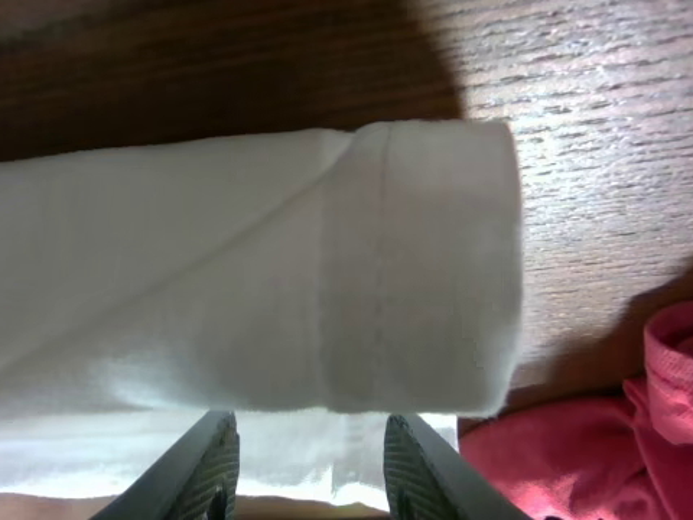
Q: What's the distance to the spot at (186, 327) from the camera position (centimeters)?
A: 7.2cm
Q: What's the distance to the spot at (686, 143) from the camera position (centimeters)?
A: 8.5cm
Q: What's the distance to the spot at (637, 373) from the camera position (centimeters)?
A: 15.1cm
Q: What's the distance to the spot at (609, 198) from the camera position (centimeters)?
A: 9.4cm
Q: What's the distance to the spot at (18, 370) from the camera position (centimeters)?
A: 7.7cm
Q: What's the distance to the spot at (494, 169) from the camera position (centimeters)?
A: 6.6cm
